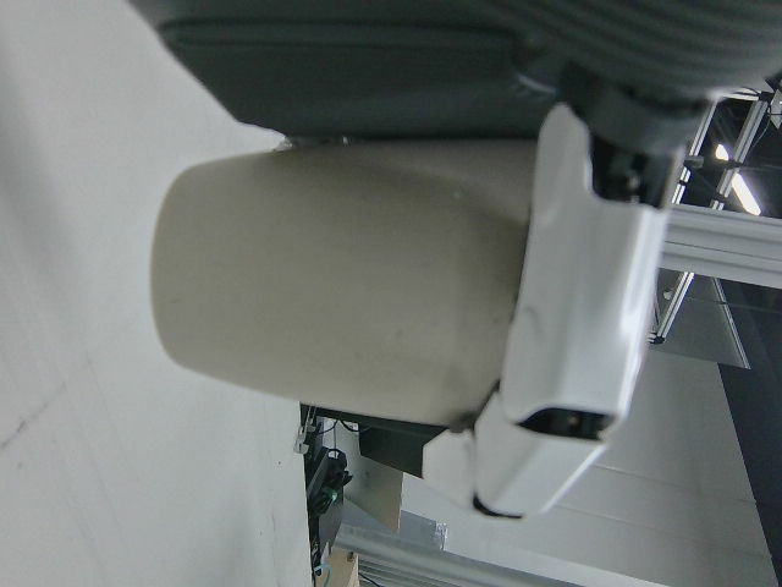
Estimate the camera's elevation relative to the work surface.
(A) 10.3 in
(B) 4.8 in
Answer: (A)
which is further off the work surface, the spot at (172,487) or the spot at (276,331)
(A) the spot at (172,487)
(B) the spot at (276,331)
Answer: (B)
